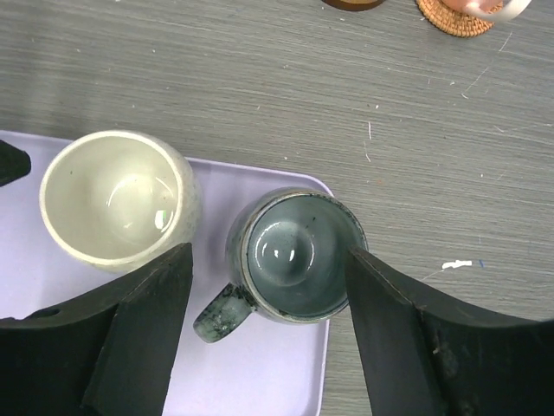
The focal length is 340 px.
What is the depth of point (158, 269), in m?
0.111
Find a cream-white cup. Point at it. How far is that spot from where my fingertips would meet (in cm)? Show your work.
Where the fingertips would meet: at (267, 252), depth ~ 14.9 cm
Cream-white cup: at (119, 197), depth ~ 27.5 cm
Ahead = object depth - fingertip depth = 27.5 - 14.9 = 12.6 cm
Right of the fingertips ~ -12.2 cm
Down from the fingertips ~ -3.0 cm
Total distance = sqrt(ahead**2 + right**2 + down**2) = sqrt(12.6**2 + (-12.2)**2 + (-3.0)**2) = 17.8 cm
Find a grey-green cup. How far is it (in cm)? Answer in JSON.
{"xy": [289, 242], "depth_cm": 28.9}
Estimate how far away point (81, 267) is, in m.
0.267
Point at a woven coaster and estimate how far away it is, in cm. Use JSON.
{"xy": [456, 23], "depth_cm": 33.5}
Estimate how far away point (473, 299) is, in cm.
31.6
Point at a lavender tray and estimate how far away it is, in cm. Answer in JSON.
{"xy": [264, 370], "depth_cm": 28.0}
